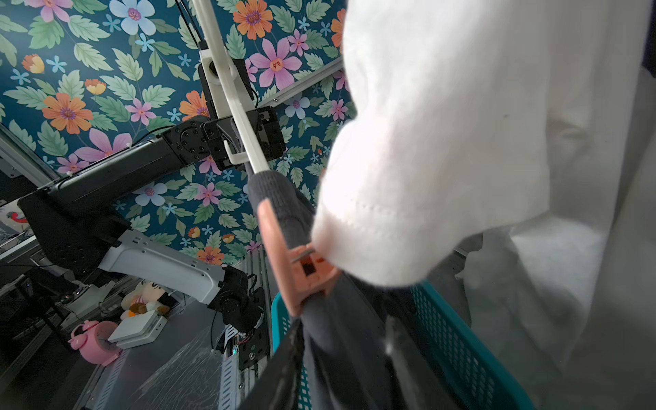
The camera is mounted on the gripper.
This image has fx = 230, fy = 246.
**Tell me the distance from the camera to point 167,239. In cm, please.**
75.6cm

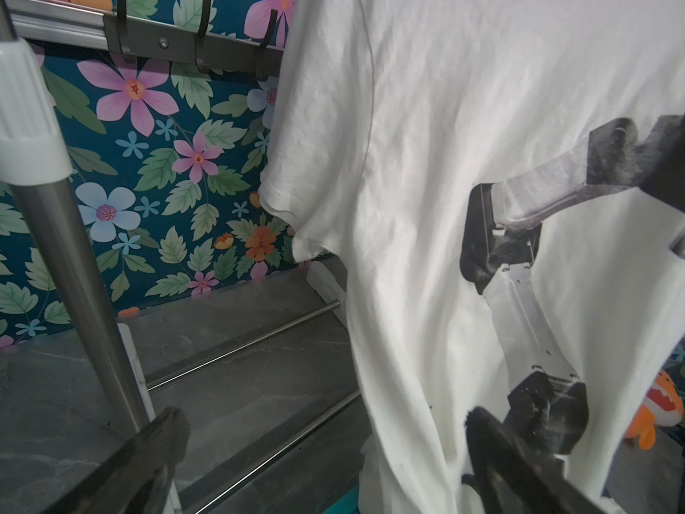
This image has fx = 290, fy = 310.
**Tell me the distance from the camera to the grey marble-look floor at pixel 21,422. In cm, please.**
33.3cm

